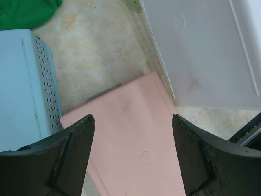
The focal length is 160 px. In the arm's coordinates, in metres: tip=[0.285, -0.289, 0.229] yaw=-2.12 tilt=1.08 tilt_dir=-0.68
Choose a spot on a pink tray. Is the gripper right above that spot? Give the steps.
Pink tray: at (130, 135)
Where the gripper would land: (117, 124)
Offset right in the image ≈ 0.024 m
Offset up in the image ≈ -0.020 m
Image right, in the arm's axes = (cos(yaw), sin(yaw)) = (cos(-2.12), sin(-2.12)) = (-0.522, -0.853)
Image up, in the arm's axes = (-sin(yaw), cos(yaw)) = (0.853, -0.522)
Move = offset right × image right + offset up × image up = 0.024 × (-0.522, -0.853) + (-0.020) × (0.853, -0.522) = (-0.030, -0.010) m
New position = tip + move = (0.285, -0.289) + (-0.030, -0.010) = (0.255, -0.299) m
Length of the move = √((-0.030)² + (-0.010)²) = 0.032 m
Lined up (within 0.02 m)? 0.032 ≥ 0.02, so no
